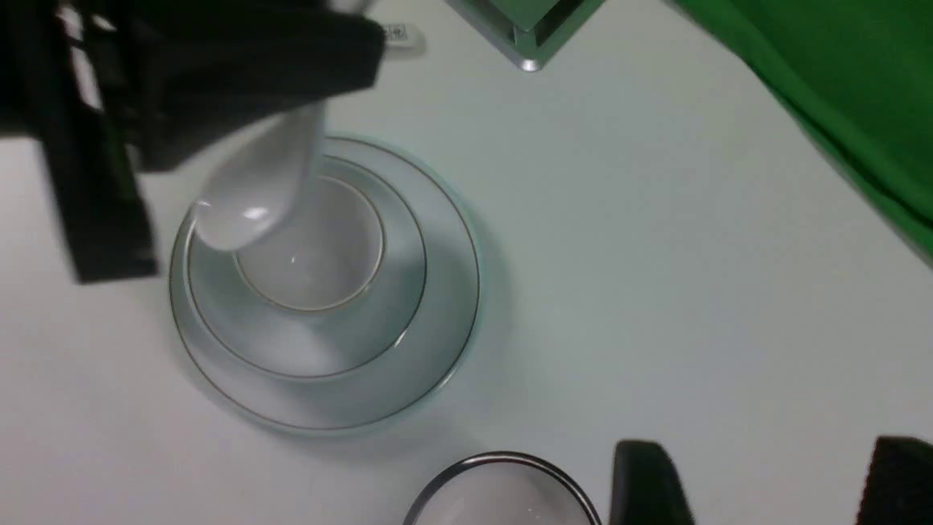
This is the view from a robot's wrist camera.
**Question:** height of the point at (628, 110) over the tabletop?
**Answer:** about 0.0 inches

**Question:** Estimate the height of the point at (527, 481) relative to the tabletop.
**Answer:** about 1.8 inches

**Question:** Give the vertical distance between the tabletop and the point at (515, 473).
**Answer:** about 1.9 inches

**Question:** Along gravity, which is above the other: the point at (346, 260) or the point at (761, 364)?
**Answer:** the point at (346, 260)

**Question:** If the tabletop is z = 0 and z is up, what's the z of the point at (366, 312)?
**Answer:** about 1.9 inches

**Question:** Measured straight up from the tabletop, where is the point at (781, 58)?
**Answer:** about 0.8 inches

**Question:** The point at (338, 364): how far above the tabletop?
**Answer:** about 1.7 inches

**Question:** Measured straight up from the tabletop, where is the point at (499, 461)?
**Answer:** about 2.1 inches

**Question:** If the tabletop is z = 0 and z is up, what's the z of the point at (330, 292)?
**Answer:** about 3.1 inches

